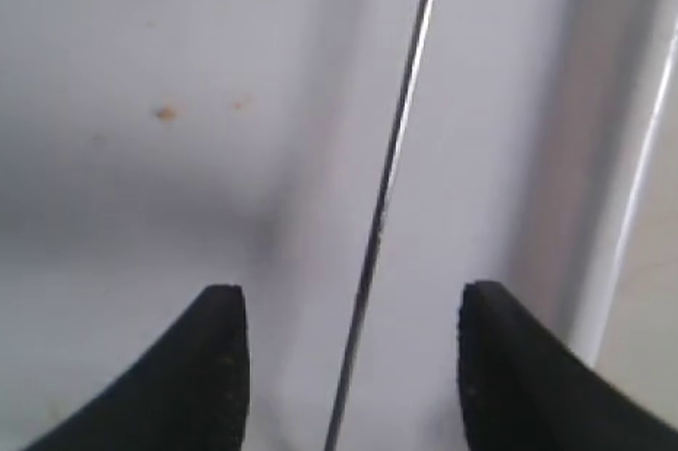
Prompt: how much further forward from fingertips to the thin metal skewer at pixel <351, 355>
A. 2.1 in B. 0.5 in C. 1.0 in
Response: C

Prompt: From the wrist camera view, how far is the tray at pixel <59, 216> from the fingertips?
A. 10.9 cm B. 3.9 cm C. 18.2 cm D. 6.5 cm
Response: D

